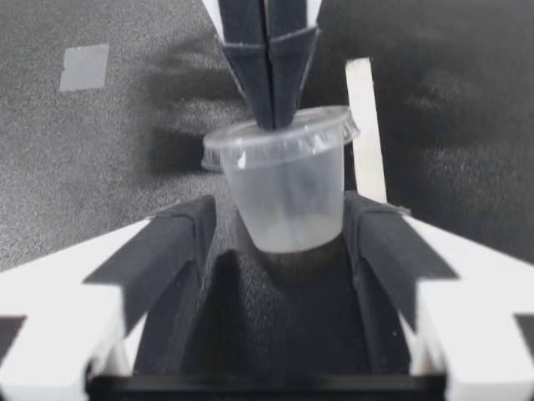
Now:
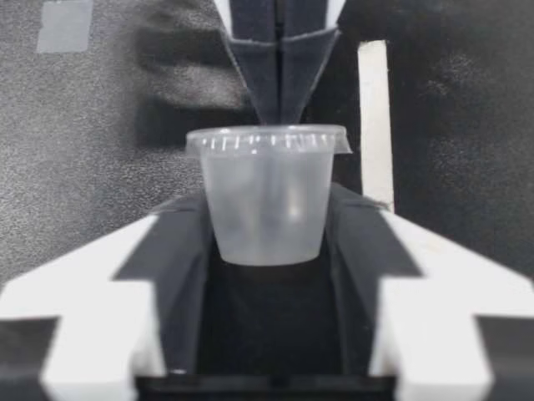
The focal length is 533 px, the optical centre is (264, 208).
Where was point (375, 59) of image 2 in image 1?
[360, 74]
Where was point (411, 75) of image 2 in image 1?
[395, 89]
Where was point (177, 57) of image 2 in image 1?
[183, 87]
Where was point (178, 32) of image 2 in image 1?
[184, 66]
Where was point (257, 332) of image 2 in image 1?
[264, 328]
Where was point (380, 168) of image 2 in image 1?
[372, 171]
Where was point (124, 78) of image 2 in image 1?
[137, 108]
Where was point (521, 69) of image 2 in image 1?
[496, 77]
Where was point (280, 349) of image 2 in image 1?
[286, 342]
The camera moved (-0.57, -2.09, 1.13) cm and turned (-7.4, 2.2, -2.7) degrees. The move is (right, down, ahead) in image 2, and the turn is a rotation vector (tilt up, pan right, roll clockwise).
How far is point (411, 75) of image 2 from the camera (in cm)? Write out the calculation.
Same point in image 1: (395, 89)
Lens distortion: small
Without the rotation = (395, 89) rotated by (7.4, -2.2, 2.7) degrees = (385, 22)
Disparity in y = 22 - 75 = -53 px
Pixels from centre = 22 - 208 = -186 px
Depth = (focal length * move down - pixels from centre * move ahead) / disparity = (533 * (-2.09) - (-186) * 1.13) / (-53) = (-1113.97 - (-210.18)) / (-53) = -903.79 / (-53) = 17.1 cm
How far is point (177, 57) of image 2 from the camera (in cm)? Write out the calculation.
Same point in image 1: (183, 87)
Lens distortion: small
Without the rotation = (183, 87) rotated by (7.4, -2.2, 2.7) degrees = (166, 7)
Disparity in y = 7 - 57 = -50 px
Pixels from centre = 7 - 208 = -201 px
Depth = (focal length * move down - pixels from centre * move ahead) / disparity = (533 * (-2.09) - (-201) * 1.13) / (-50) = (-1113.97 - (-227.13)) / (-50) = -886.84 / (-50) = 17.7 cm
